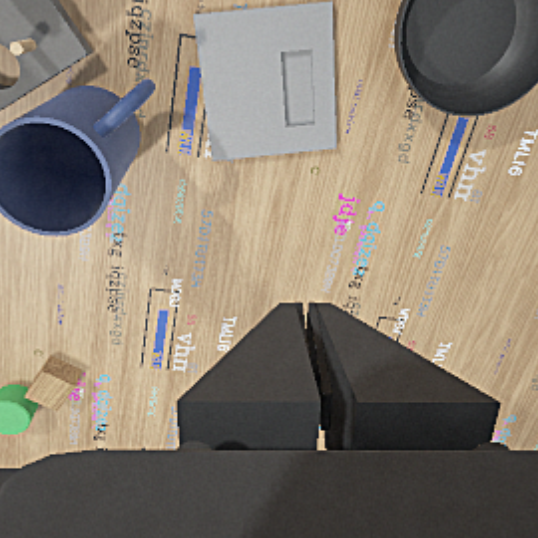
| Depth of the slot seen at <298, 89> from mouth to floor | 0.006 m |
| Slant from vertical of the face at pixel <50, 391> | 90° |
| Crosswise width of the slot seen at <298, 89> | 0.022 m |
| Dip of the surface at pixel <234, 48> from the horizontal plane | 0° |
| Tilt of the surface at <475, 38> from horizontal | 0° |
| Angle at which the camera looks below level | 61° |
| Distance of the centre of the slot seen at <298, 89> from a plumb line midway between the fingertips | 0.037 m |
